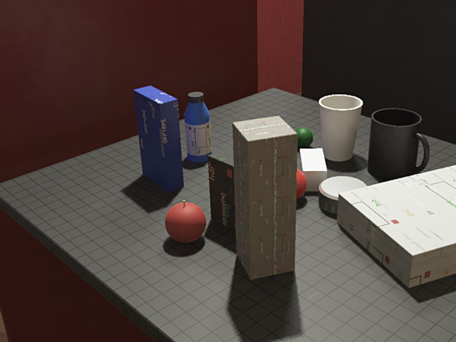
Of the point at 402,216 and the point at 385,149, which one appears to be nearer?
the point at 402,216

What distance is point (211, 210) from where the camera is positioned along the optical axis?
102.1 centimetres

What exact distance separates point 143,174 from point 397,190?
482mm

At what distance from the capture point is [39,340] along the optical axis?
1.448m

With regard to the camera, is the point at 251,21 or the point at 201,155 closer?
the point at 201,155

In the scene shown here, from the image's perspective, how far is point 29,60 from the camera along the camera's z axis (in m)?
1.206

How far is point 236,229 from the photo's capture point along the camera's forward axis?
904 mm

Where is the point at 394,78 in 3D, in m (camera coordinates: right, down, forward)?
(0.403, -0.224, 1.468)

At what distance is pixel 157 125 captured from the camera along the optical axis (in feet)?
3.504

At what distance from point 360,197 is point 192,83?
0.676 meters

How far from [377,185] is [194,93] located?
406 mm

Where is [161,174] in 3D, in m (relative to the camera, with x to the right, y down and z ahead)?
(-0.123, 0.007, 1.114)

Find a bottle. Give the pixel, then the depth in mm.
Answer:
[197, 129], 1191 mm

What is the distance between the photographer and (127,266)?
913 mm

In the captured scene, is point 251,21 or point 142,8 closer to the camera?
point 142,8

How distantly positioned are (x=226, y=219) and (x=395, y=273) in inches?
11.15

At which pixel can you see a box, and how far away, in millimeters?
[159,137], 1074 millimeters

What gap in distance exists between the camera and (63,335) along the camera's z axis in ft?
4.896

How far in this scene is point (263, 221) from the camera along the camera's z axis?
836 mm
